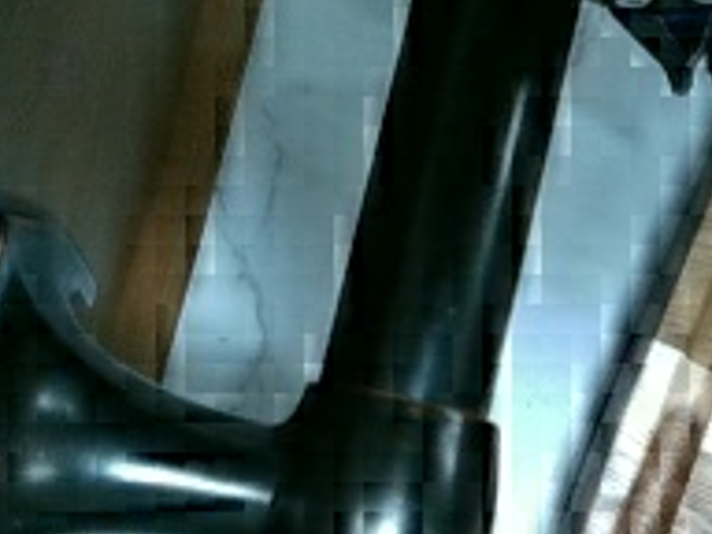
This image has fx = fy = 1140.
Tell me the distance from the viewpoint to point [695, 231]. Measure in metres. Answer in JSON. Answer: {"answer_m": 0.212}
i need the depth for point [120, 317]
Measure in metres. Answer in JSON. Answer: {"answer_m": 0.201}
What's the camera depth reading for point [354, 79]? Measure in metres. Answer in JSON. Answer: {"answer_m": 0.219}
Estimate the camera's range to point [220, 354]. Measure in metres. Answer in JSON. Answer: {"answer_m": 0.211}
